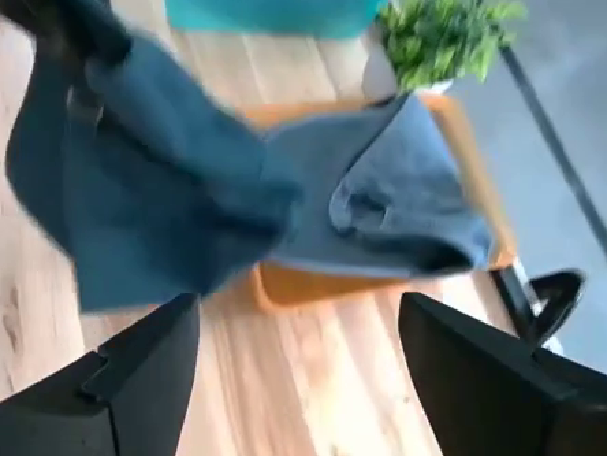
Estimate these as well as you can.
**Which has the larger distance to the camera, the point at (429,408) or the point at (252,115)?**
The point at (252,115).

**Distance, the point at (26,322) to the point at (97,234)?**
15.4 cm.

**Estimate the real-world distance between the point at (252,115) and the point at (75,7).**
20.9 cm.

**Please report the distance between the lens and the point at (130,433).**
6.2 cm.

**How far back from the lens is the point at (26,322)?**
34.7 cm.

**I'm wondering how far the point at (388,26) is from the point at (130,433).**
46.0 cm.

**Please report the distance between the lens and the point at (97,234).**
26.1 cm.

